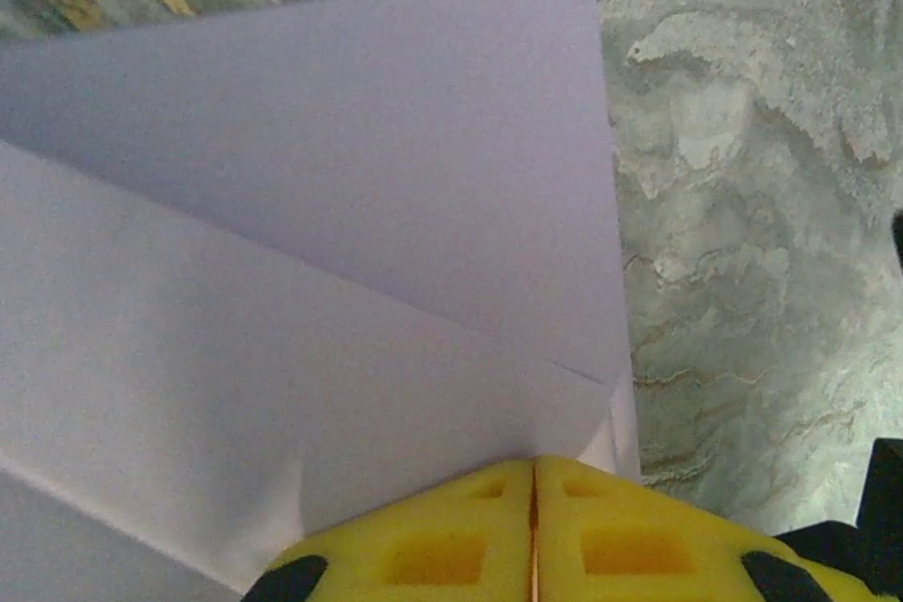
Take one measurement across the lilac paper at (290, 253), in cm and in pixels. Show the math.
Physical span ≈ 5.4 cm
Edges: (263, 11), (322, 528)
Span in the image = sqrt((322 - 263)^2 + (528 - 11)^2) = 520 px
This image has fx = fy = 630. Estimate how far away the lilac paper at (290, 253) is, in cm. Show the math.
Depth = focal length * physical span / span in the image = 630 * 5.4 / 520 = 6.5 cm
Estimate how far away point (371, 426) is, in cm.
7.2
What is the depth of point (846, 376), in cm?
18.4
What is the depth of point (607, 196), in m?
0.093
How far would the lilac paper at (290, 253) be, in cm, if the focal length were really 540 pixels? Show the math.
Depth = focal length * physical span / span in the image = 540 * 5.4 / 520 = 5.6 cm
